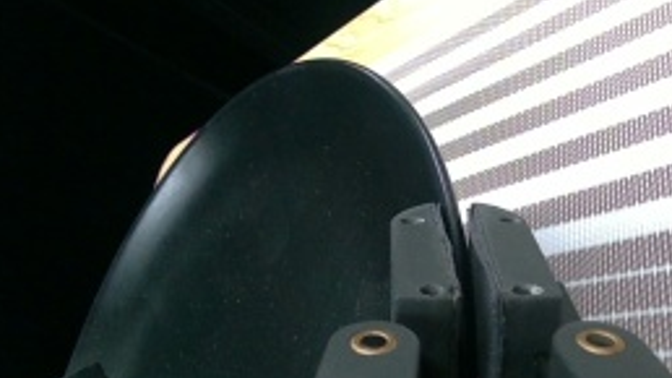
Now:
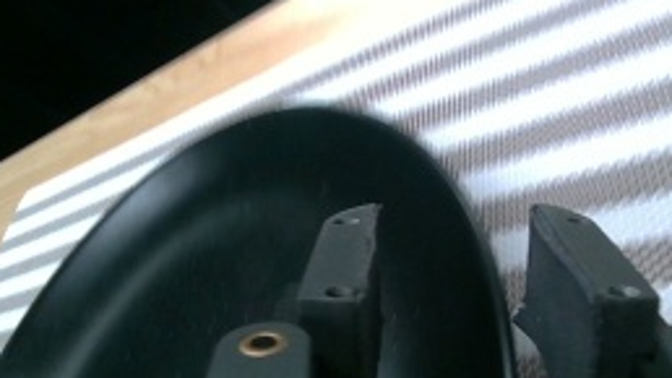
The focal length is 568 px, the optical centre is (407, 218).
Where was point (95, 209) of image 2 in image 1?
hidden
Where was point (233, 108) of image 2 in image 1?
[421, 51]
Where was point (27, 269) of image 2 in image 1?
hidden
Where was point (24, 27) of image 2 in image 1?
[179, 10]
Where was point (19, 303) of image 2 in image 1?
hidden
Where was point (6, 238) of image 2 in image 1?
hidden
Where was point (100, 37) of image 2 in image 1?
[241, 11]
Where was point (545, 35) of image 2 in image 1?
out of view
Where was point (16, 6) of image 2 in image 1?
out of view
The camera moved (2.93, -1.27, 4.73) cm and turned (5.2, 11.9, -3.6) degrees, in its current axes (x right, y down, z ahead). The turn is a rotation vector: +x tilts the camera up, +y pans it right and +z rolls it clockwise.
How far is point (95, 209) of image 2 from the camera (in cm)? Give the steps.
Same point in image 1: hidden, so can't triangulate
Estimated depth ≈ 29.8 cm
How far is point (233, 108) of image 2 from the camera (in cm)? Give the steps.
Same point in image 1: (421, 51)
Lens distortion: small
Corrected for the turn = (421, 51) rotated by (-5.2, -11.9, 3.6) degrees = (312, 101)
Parallax in x = 312 − 233 = 79 px
Pixels from centre = 312 − 407 = -95 px
Depth = (focal length × move right − pixels from centre × move ahead) / parallax = (568 × 2.93 − (-95) × 4.73) / 79 = (1664.24 − (-449.35)) / 79 = 2113.59 / 79 = 26.8 cm
